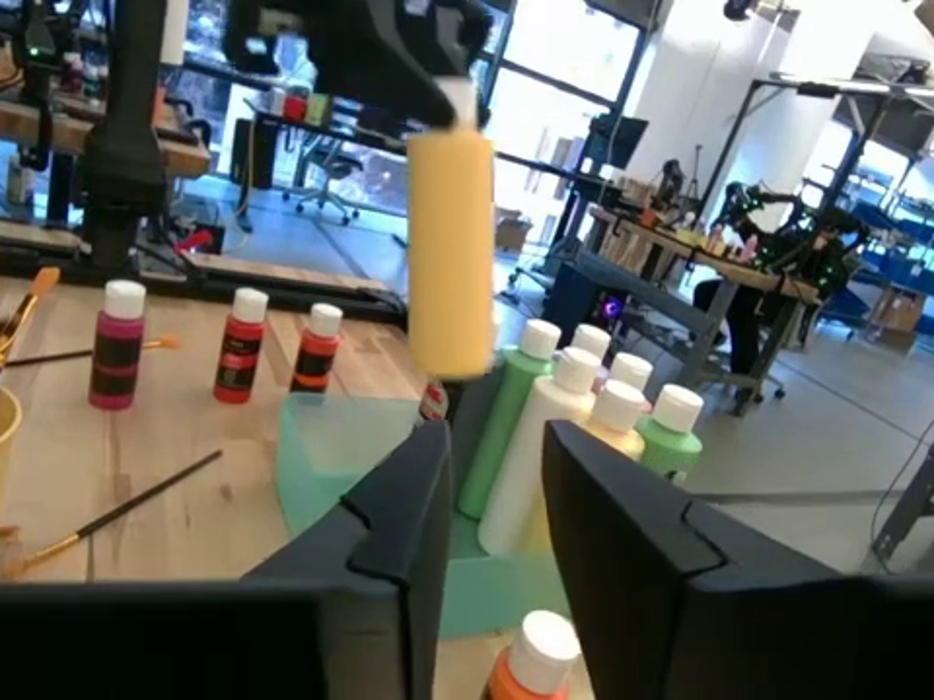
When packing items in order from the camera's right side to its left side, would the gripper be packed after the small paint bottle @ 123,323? No
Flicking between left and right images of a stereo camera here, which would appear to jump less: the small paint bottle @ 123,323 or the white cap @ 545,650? The small paint bottle
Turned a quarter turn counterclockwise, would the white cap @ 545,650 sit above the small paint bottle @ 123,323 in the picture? Yes
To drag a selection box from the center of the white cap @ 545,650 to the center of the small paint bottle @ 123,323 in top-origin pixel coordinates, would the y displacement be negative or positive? Negative
